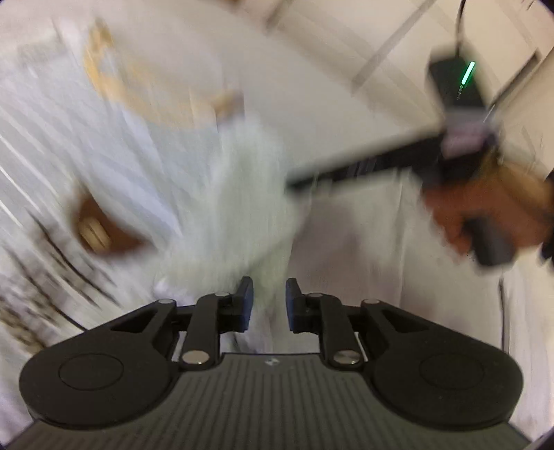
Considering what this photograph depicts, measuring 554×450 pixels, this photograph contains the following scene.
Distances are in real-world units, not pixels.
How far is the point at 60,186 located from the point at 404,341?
18.8 cm

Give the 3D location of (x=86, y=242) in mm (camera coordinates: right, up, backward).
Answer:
(-107, -12, -118)

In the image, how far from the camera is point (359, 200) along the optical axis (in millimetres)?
300

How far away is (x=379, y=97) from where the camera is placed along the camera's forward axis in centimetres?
165.5

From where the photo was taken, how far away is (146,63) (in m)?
0.228

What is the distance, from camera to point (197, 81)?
26.2 cm

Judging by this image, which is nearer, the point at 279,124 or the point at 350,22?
the point at 279,124

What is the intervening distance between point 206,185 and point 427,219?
1.138ft

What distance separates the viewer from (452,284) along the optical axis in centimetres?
28.1

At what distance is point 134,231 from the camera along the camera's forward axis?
0.142 metres

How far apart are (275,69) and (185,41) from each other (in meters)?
0.181

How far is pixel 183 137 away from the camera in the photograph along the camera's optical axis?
20.3 centimetres

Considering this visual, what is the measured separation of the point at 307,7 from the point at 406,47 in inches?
29.29

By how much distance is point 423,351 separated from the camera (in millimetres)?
55

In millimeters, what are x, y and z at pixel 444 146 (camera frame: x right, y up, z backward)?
(114, 50, -140)

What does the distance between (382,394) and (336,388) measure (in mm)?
11

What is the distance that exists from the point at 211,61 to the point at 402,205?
0.354 metres

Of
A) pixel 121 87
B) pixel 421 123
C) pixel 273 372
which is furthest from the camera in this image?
pixel 421 123

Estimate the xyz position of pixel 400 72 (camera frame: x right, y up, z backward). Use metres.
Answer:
(0.906, 1.072, -1.464)

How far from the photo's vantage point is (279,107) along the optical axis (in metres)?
0.332

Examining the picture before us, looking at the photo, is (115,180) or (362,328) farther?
(115,180)

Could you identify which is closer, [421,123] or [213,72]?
[213,72]

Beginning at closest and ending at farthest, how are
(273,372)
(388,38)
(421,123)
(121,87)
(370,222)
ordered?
(273,372) → (121,87) → (370,222) → (388,38) → (421,123)
